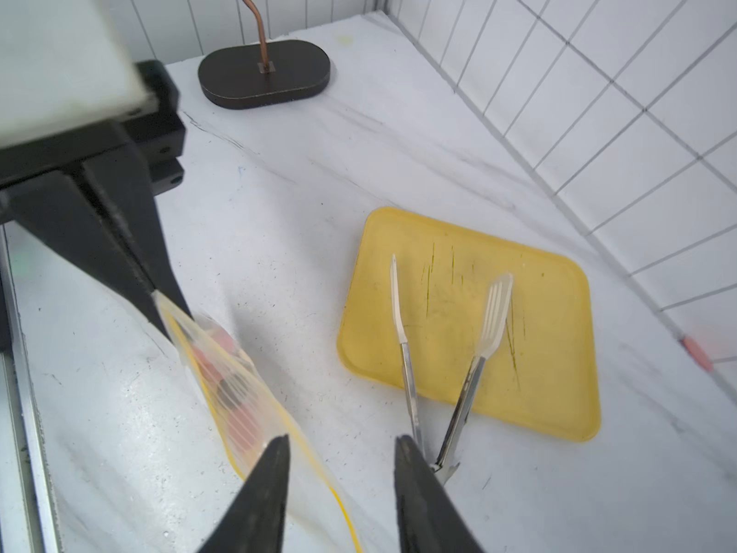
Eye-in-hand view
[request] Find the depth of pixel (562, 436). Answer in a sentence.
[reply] Its depth is about 37 cm.
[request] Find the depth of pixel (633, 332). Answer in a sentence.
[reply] Its depth is about 44 cm.
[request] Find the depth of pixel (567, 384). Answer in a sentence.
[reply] Its depth is about 39 cm.
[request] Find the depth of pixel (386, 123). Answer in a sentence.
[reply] Its depth is about 52 cm.
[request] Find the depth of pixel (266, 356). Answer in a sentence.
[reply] Its depth is about 34 cm.
